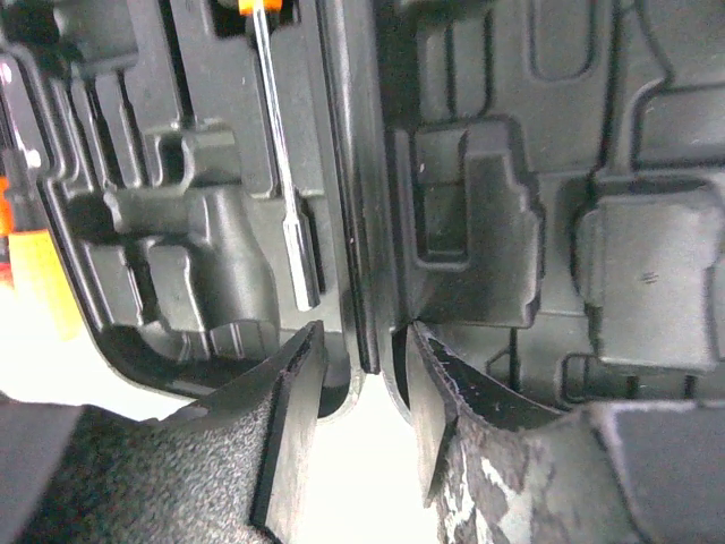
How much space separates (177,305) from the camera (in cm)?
19.0

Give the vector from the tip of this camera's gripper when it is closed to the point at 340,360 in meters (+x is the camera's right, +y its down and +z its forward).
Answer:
(-0.010, 0.015, 0.030)

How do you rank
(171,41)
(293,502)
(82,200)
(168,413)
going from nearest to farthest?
(293,502) → (171,41) → (82,200) → (168,413)

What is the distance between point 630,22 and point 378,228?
84 mm

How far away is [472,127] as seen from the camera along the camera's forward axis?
12.6 centimetres

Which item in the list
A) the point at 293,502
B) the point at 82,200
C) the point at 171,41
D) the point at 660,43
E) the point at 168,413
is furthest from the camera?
the point at 168,413

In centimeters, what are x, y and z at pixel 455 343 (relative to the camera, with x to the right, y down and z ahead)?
(3.2, 2.4, 15.9)

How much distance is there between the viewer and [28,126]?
0.577 feet

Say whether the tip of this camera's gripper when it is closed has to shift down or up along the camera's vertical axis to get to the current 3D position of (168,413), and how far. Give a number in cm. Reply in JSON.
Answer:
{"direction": "down", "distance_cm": 6.1}

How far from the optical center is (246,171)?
0.506 ft

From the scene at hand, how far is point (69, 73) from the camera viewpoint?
177 mm

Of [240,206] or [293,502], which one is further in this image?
[240,206]

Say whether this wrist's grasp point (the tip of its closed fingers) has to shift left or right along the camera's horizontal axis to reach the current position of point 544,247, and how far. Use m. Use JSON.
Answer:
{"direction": "right", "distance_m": 0.053}

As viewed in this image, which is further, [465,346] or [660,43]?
[465,346]

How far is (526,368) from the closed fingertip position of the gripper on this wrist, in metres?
0.059

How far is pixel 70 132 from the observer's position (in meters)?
0.178

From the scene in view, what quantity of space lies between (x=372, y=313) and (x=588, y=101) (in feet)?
0.289

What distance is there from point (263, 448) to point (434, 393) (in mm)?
38

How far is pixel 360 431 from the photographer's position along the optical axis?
0.679 feet

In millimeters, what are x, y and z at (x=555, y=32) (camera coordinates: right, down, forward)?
(52, -67, 120)

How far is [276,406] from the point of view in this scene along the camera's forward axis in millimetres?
80

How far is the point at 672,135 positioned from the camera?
116 millimetres

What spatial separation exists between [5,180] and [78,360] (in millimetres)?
116

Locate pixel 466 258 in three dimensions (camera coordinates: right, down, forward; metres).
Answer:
(0.030, -0.005, 0.133)

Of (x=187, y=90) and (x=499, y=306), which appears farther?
(x=187, y=90)

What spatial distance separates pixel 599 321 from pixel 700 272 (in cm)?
2.6
